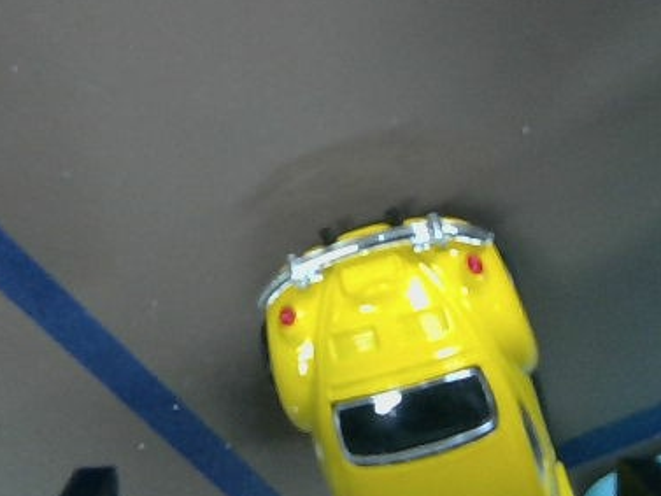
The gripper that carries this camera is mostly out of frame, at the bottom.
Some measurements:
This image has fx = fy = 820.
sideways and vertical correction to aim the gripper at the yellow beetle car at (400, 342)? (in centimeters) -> Right by 0.4 cm; up by 3.5 cm
